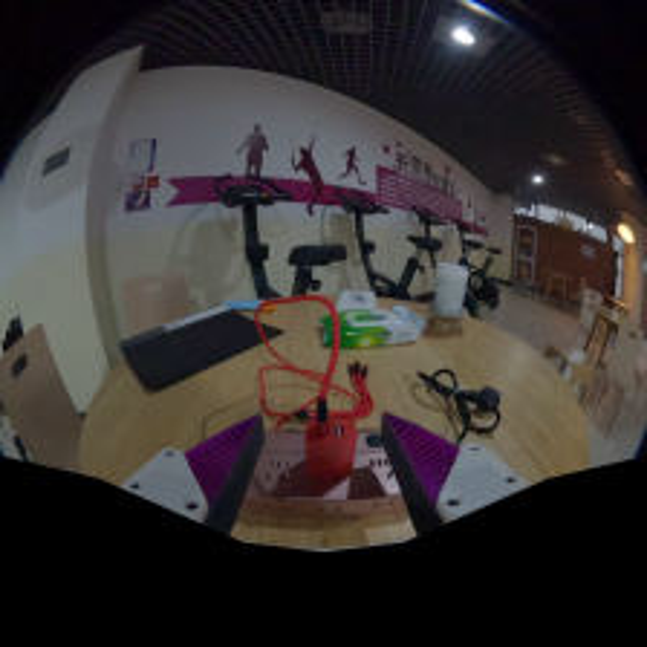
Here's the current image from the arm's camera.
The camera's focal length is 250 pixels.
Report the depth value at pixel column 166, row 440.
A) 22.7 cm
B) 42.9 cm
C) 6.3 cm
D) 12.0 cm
A
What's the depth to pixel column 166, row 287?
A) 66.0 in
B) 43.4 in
B
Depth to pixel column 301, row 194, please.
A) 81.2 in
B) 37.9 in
A
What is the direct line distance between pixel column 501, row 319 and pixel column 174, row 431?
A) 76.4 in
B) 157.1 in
B
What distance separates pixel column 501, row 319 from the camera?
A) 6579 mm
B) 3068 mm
B
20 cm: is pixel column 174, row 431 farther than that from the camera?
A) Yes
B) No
A
